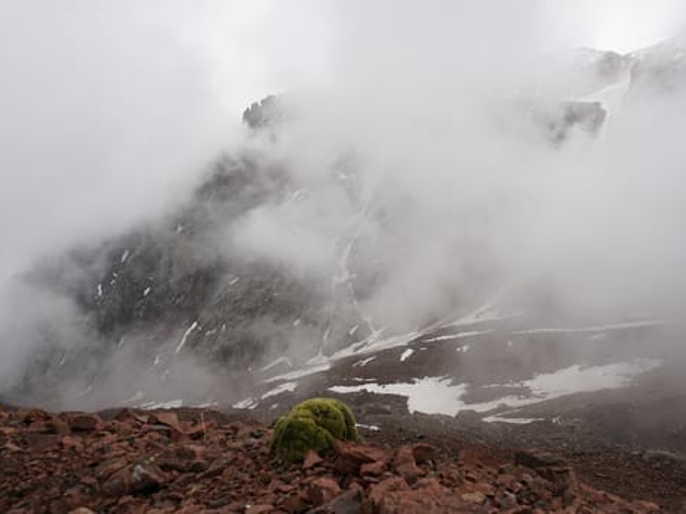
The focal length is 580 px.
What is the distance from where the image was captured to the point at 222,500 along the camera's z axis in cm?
1036

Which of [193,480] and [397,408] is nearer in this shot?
[193,480]

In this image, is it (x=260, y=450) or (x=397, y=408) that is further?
(x=397, y=408)

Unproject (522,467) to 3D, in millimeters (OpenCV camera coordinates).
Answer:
(5045, 5945, 16120)

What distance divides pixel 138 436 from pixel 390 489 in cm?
689

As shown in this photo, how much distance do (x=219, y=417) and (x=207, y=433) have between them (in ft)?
66.3

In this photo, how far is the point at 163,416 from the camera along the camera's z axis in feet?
51.5

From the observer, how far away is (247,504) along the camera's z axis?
1003 cm

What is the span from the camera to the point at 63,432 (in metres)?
14.1

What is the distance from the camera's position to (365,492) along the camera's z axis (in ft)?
32.9

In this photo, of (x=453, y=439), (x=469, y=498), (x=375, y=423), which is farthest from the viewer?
(x=375, y=423)

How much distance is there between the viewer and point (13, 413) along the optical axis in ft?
52.5

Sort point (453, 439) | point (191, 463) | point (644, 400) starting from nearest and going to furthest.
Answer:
1. point (191, 463)
2. point (453, 439)
3. point (644, 400)

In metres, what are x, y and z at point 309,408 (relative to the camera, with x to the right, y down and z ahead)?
(-0.79, 3.64, 14.01)

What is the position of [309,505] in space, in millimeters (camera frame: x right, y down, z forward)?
(-544, 4114, 9676)

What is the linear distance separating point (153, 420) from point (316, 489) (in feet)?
24.7

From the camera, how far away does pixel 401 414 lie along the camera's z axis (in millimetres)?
60300

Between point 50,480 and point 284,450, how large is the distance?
4.52 m

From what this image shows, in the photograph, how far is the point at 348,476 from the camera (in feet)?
36.9

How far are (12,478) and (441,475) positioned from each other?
333 inches

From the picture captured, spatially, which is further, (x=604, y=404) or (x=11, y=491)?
(x=604, y=404)

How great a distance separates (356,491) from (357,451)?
2.43m

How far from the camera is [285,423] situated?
43.0 feet
